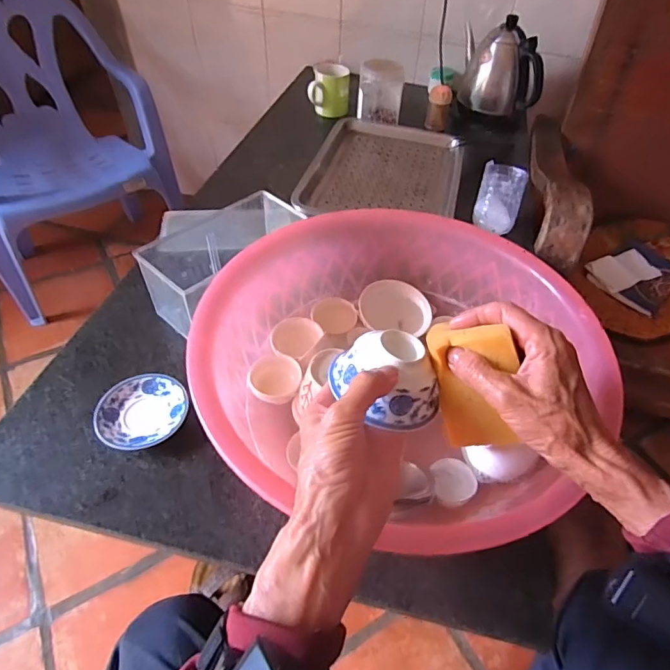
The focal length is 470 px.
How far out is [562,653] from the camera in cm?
54.7

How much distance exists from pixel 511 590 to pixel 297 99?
1.040 meters

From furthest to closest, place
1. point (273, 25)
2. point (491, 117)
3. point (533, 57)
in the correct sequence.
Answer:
point (273, 25) → point (491, 117) → point (533, 57)

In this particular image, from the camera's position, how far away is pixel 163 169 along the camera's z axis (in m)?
1.301

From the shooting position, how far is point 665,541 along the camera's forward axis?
271 millimetres

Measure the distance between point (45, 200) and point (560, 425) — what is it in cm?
125.9

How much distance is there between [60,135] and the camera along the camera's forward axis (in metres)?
1.377

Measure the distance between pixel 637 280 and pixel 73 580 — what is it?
4.128 ft

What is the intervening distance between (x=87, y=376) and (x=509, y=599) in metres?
0.508

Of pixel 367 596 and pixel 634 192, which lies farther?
pixel 634 192

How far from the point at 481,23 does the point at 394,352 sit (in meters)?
1.101

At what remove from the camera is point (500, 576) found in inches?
17.08

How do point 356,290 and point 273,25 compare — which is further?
point 273,25

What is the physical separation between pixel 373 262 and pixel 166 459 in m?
0.334

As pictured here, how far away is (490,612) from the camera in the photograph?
0.417 metres

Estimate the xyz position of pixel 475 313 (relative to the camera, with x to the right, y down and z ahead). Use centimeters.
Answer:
(10.5, -1.6, 34.4)

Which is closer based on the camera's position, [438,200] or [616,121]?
[438,200]

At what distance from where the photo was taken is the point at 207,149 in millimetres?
1524

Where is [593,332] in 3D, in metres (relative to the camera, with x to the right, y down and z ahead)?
(0.260, -0.003, 0.458)

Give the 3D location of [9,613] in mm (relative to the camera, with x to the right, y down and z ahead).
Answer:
(-557, 479, 869)

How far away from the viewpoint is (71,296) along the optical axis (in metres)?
1.409

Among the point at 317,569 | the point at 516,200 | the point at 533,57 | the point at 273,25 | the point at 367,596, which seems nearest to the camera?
the point at 317,569

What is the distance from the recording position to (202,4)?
1.263 m
